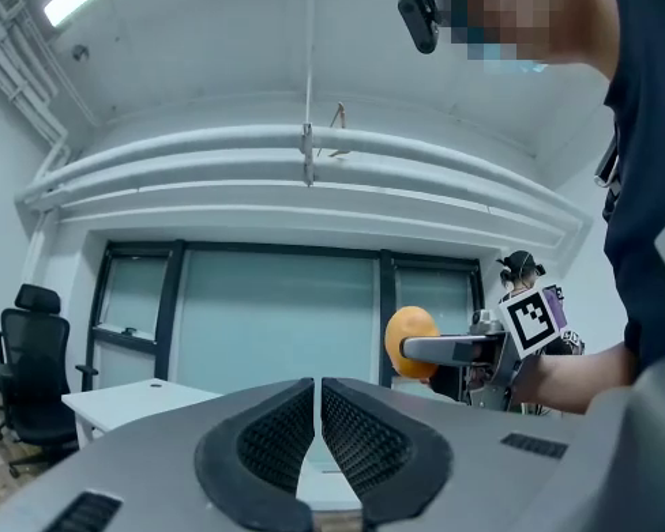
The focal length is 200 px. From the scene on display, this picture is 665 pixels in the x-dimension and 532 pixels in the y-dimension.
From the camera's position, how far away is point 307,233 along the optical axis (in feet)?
4.550

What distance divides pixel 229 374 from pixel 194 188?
1.394 meters

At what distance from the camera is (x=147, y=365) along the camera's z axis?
1.205m

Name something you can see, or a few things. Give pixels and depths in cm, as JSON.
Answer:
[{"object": "orange food", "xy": [414, 321], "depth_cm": 23.0}]

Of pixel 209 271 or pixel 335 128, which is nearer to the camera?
pixel 335 128

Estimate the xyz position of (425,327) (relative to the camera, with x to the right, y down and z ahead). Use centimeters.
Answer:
(11.0, 7.0, 22.5)

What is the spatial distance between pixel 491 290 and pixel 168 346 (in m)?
2.714

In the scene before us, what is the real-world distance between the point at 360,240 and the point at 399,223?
11.90 inches

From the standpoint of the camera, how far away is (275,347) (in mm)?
1408

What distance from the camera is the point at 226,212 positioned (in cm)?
131.8

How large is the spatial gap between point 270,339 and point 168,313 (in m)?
0.851

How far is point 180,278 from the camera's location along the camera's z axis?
4.803 feet

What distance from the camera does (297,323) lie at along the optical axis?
4.847ft

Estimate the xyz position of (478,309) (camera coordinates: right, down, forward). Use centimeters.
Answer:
(128.7, 36.6, 159.1)

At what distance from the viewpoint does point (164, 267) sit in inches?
58.26

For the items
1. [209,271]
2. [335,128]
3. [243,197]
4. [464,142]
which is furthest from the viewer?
[464,142]

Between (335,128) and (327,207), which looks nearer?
(335,128)

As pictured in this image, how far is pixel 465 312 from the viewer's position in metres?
1.635
